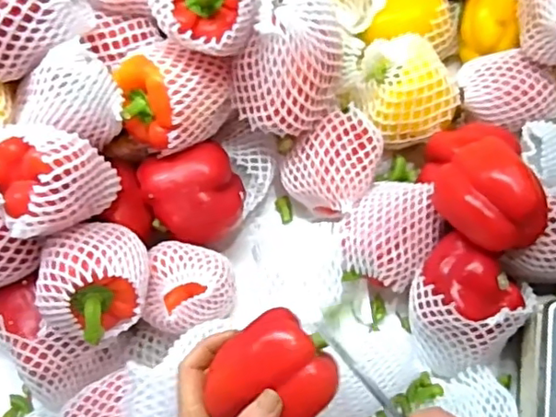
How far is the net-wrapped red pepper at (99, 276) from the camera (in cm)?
49.4
